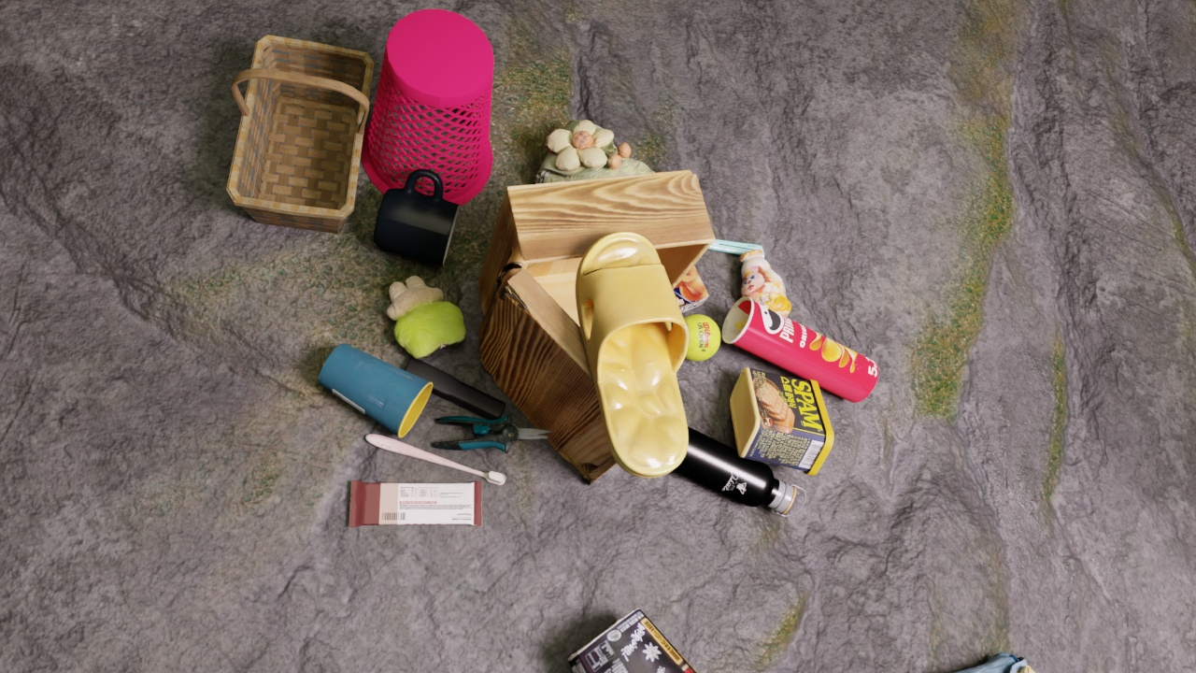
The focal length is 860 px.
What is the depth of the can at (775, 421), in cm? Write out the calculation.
Edges: (743, 368), (815, 475)
Actual size across the view ≈ 17.1 cm
Size in the image = √((815 - 743)² + (475 - 368)²) = 129 px
Depth = focal length · actual size / size in the image = 860 · 17.1 / 129 = 114.0 cm
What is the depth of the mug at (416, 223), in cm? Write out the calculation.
Edges: (430, 169), (405, 258)
Actual size across the view ≈ 12.1 cm
Size in the image = √((430 - 405)² + (258 - 169)²) = 92 px
Depth = focal length · actual size / size in the image = 860 · 12.1 / 92 = 113.1 cm
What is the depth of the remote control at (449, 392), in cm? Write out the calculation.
Edges: (405, 365), (504, 415)
Actual size across the view ≈ 14.2 cm
Size in the image = √((504 - 405)² + (415 - 365)²) = 111 px
Depth = focal length · actual size / size in the image = 860 · 14.2 / 111 = 110.0 cm
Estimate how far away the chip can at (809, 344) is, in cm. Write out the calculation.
Edges: (727, 316), (875, 386)
Actual size across the view ≈ 22.9 cm
Size in the image = √((875 - 727)² + (386 - 316)²) = 164 px
Depth = focal length · actual size / size in the image = 860 · 22.9 / 164 = 120.1 cm
